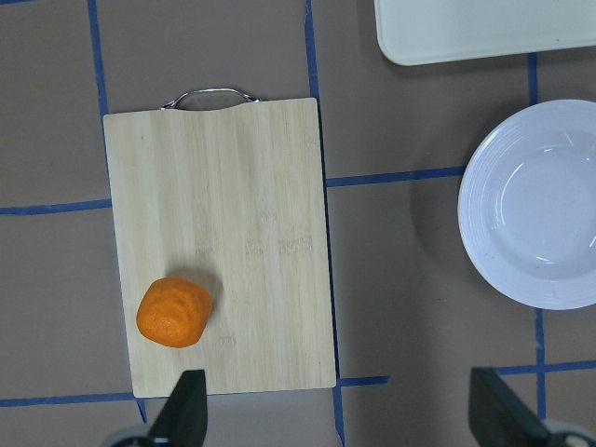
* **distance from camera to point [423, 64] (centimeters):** 48.0
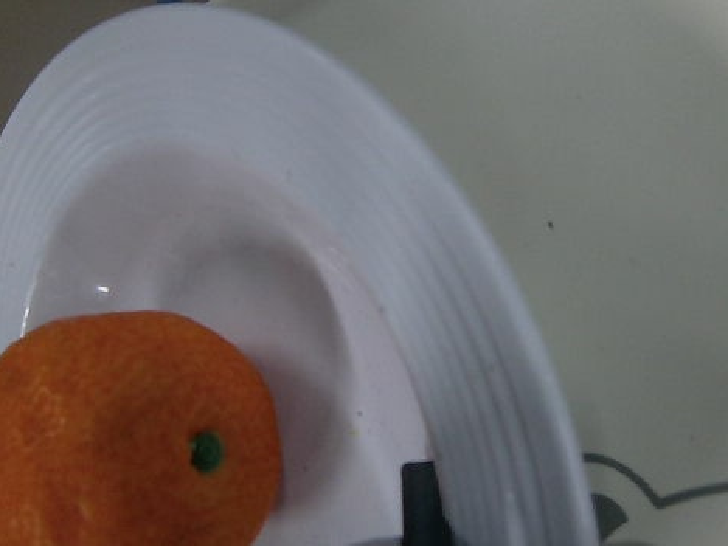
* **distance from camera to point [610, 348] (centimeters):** 17.5
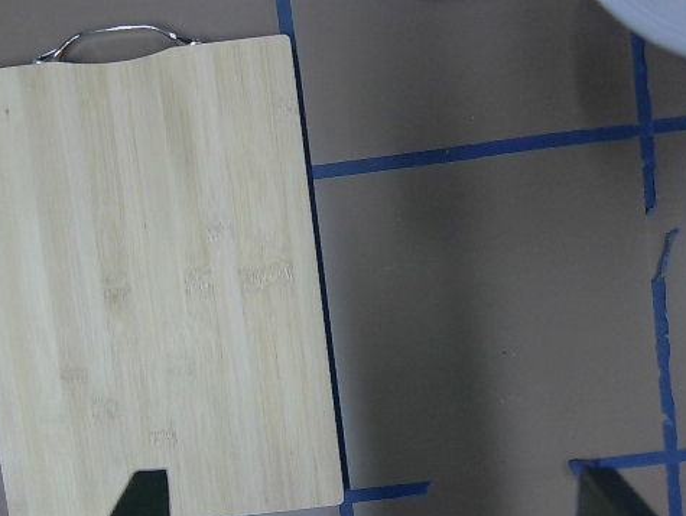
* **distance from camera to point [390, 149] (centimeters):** 47.2
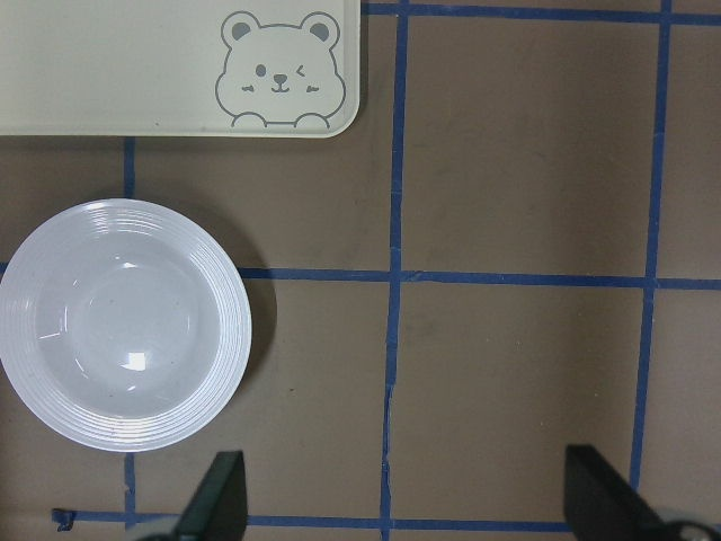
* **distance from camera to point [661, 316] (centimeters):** 49.6
